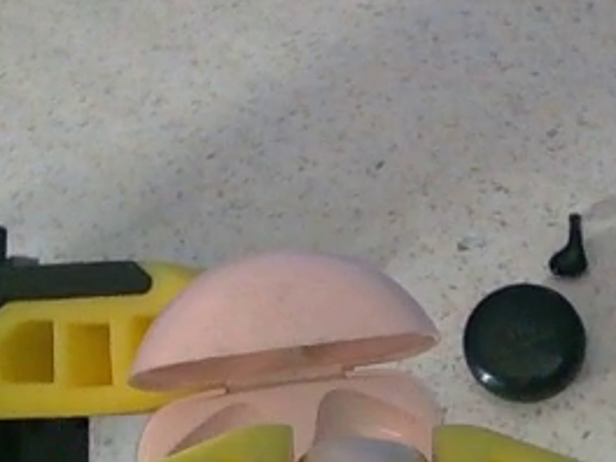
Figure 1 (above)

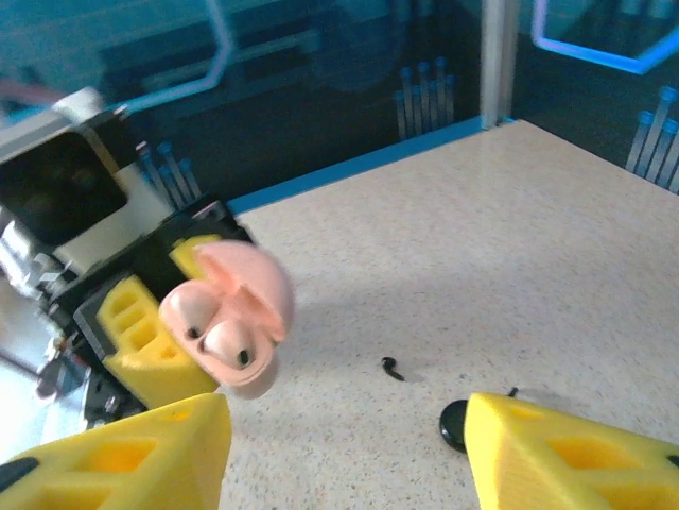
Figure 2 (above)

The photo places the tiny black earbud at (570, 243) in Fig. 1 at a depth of thirty-nine centimetres.
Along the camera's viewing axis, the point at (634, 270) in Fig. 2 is fifty centimetres out.
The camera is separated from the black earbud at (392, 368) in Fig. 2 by forty-five centimetres.
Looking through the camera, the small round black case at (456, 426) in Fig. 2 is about thirty-seven centimetres away.
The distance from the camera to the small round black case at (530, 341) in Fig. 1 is thirty-seven centimetres.
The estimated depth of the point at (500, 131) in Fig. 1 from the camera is forty-four centimetres.
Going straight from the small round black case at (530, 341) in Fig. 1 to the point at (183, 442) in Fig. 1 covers twenty-five centimetres.
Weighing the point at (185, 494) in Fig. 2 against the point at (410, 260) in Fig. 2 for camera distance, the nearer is the point at (185, 494) in Fig. 2.
